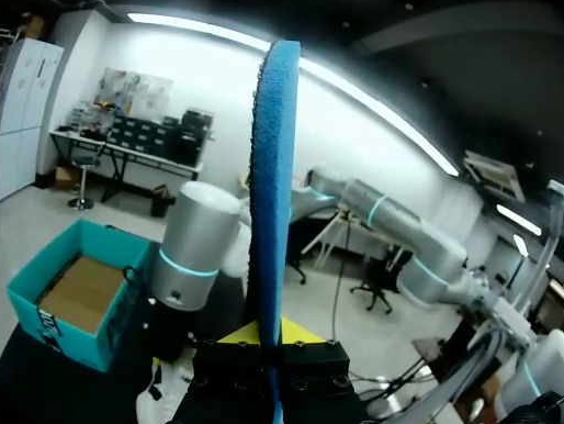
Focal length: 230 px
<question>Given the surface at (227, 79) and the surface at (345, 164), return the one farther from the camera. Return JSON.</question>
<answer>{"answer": "surface at (345, 164)"}</answer>
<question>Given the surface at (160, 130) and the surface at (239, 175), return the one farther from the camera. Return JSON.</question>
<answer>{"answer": "surface at (239, 175)"}</answer>
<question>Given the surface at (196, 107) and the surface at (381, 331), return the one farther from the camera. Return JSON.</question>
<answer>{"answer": "surface at (196, 107)"}</answer>
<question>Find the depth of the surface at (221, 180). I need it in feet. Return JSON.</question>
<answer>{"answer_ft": 10.3}</answer>
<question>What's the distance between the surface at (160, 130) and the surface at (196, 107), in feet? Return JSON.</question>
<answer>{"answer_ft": 2.0}</answer>
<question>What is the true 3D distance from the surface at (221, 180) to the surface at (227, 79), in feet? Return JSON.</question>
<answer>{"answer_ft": 4.7}</answer>
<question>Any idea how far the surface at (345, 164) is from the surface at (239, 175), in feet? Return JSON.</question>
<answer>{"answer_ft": 5.2}</answer>
